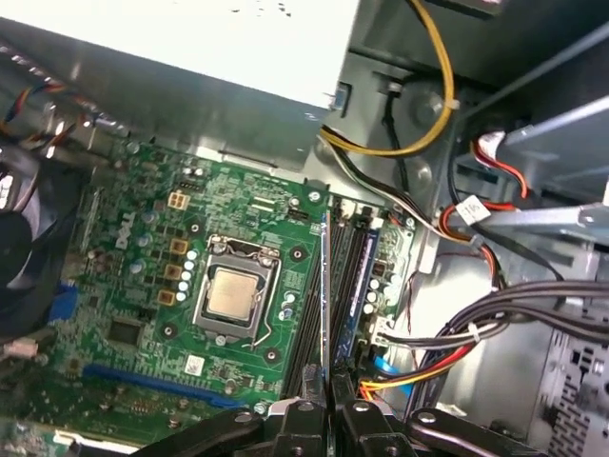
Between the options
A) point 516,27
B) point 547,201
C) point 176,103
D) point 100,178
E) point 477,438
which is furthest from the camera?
point 547,201

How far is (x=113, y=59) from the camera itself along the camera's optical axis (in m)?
0.136

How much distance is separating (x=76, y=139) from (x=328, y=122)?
0.169 m

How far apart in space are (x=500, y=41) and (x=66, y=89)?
24.4 cm

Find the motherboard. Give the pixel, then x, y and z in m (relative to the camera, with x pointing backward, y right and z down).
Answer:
[125,287], at (-0.263, -0.125, 0.037)

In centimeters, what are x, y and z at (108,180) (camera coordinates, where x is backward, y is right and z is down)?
(-26.2, -13.6, -3.7)

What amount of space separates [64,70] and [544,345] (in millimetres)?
374

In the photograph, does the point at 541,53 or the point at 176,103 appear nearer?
the point at 176,103

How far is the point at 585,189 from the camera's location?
26.6 centimetres

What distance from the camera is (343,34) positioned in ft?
0.428

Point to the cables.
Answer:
[447,347]

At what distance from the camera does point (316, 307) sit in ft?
0.874

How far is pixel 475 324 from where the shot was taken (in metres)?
0.229

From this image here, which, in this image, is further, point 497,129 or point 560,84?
point 497,129

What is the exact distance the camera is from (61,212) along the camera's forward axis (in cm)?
20.5

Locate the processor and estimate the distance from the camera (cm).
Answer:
(233, 294), 26.3 cm

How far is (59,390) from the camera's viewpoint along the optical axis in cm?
22.2

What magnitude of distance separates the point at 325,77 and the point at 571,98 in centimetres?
12.8

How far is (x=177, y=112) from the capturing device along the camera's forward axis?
0.193 meters

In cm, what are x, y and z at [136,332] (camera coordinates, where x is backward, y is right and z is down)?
(-26.3, -11.7, 6.9)
